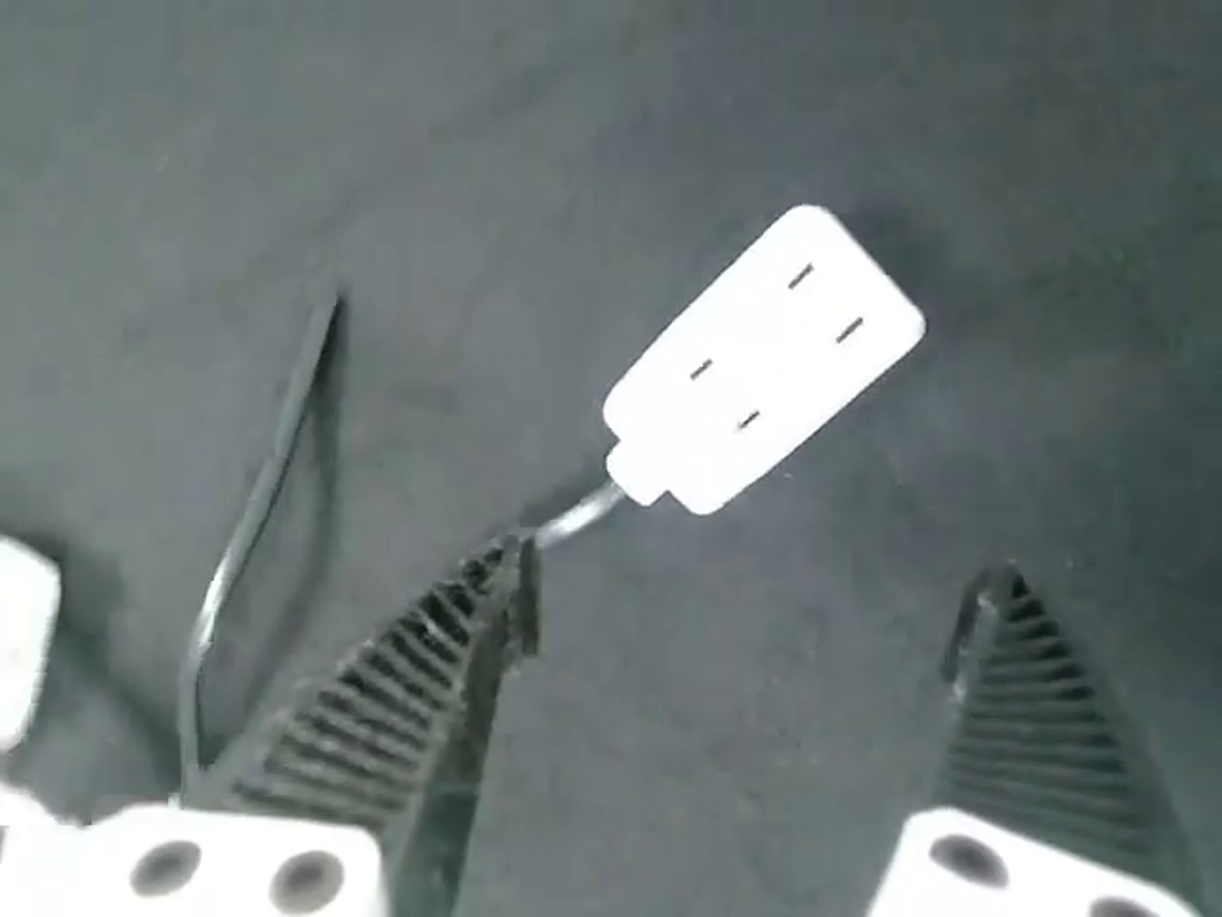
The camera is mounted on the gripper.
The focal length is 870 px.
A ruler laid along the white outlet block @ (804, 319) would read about 60 millimetres.
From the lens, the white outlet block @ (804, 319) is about 139 millimetres away.
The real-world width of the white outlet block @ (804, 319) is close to 30 millimetres.
